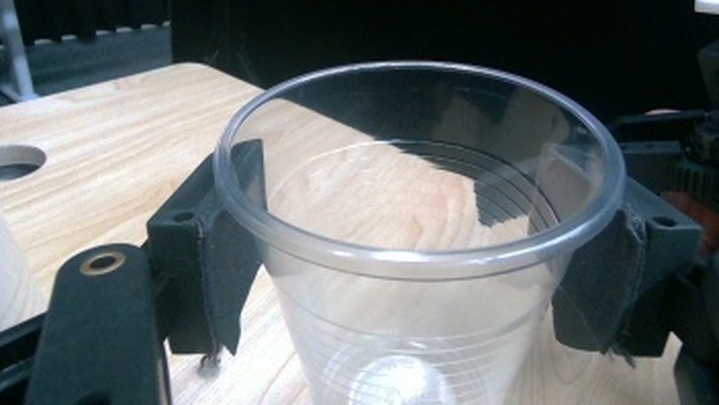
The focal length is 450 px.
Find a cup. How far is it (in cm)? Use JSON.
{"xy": [444, 170], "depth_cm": 13.2}
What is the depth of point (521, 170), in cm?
10.8
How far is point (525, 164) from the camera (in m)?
0.106
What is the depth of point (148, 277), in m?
0.066
